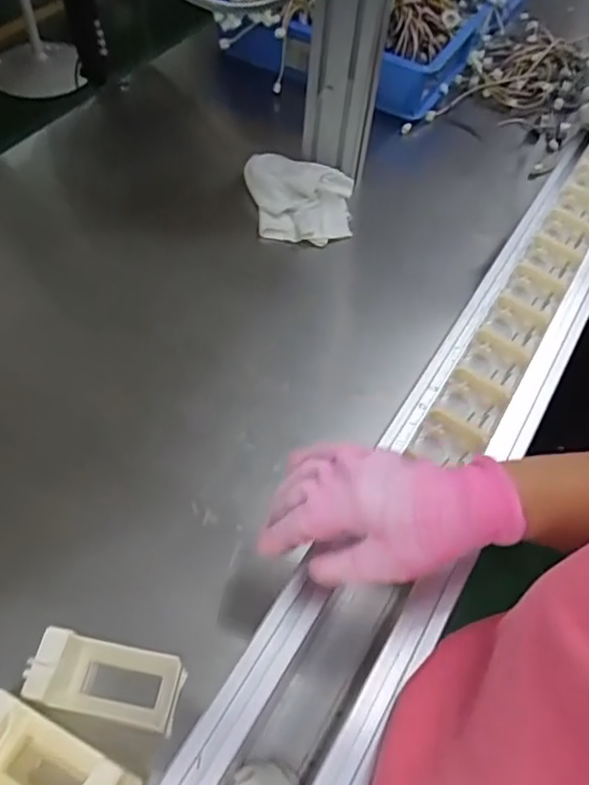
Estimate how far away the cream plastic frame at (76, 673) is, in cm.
46.3
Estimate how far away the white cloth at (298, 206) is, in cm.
82.5
